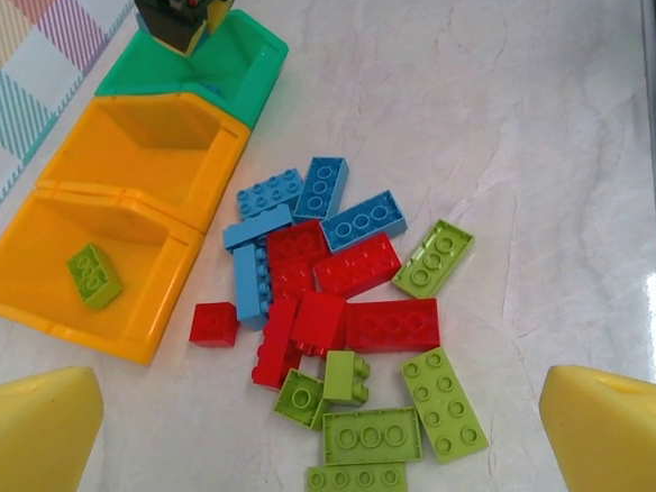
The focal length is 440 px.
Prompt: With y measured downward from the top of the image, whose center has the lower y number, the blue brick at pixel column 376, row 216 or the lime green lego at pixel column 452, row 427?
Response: the blue brick

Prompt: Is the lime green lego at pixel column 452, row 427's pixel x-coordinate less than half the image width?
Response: no

